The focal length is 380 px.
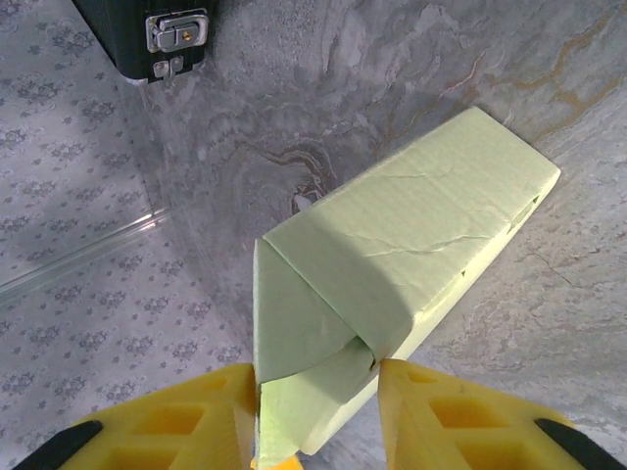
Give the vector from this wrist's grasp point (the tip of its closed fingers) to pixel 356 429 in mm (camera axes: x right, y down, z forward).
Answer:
(48, 193, 355)

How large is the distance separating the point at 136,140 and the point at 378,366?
25.69 inches

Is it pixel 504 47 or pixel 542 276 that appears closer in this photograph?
pixel 504 47

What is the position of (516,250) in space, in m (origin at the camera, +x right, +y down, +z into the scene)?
(0.085, 0.006, 0.161)

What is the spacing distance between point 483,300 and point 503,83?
0.341 ft

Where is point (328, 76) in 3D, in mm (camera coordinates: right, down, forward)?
(7, -83, 200)

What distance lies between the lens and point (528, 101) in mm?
129

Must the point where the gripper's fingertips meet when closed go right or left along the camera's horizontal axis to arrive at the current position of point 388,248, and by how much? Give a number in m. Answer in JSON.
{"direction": "right", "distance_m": 0.019}

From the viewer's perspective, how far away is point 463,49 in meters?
0.138

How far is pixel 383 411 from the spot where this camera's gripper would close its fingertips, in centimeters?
1.7

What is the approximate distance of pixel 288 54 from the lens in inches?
8.57

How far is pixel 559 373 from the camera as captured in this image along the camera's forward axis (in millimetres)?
173

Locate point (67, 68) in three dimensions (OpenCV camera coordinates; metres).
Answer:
(-0.340, -0.230, 0.520)

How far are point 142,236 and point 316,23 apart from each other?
78.5 cm

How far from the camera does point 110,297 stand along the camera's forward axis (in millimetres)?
781

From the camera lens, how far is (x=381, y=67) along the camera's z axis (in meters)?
0.170

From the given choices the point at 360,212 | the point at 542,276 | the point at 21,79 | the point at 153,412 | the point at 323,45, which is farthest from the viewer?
the point at 21,79

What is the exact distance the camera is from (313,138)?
238 mm

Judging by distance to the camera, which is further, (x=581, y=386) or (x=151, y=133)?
(x=151, y=133)

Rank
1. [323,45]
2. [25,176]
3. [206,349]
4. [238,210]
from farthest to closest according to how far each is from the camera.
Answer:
[206,349] → [25,176] → [238,210] → [323,45]

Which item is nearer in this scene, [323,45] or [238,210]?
[323,45]

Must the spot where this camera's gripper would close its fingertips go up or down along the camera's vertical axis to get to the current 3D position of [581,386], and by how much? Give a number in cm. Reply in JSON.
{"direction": "down", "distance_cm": 3.1}

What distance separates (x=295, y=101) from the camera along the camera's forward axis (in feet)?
0.769

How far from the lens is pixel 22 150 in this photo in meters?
0.569

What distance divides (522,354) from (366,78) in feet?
0.505

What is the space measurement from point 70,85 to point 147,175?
0.664ft
